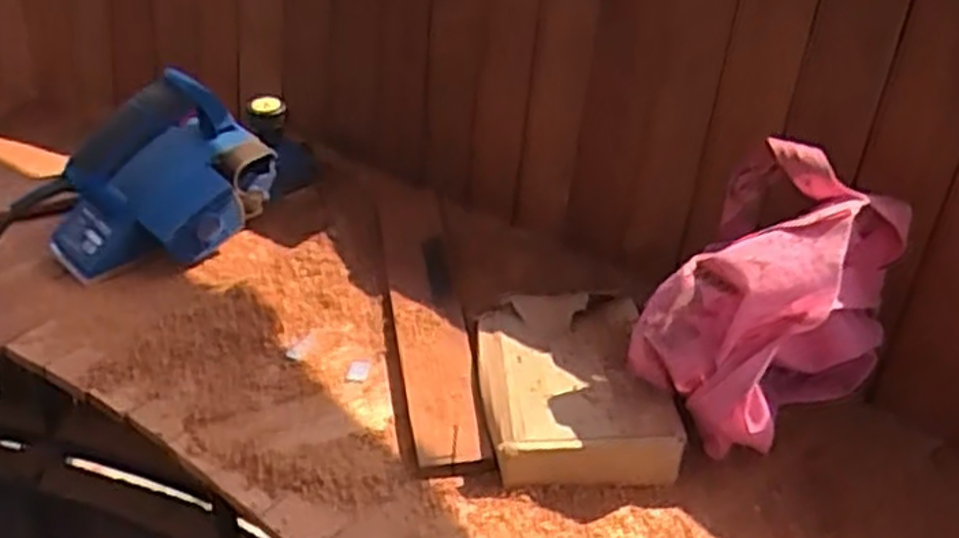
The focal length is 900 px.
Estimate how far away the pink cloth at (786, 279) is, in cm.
64.5
